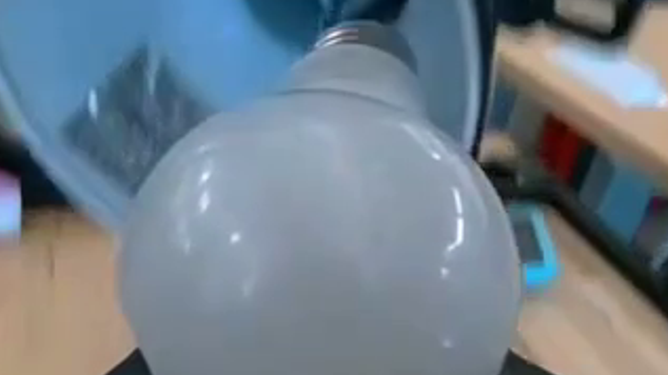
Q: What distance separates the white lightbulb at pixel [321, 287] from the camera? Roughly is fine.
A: It's about 7 cm away.
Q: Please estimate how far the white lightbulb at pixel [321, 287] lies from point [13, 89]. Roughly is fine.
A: roughly 15 cm
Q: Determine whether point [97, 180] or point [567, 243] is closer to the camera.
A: Looks like point [97, 180].
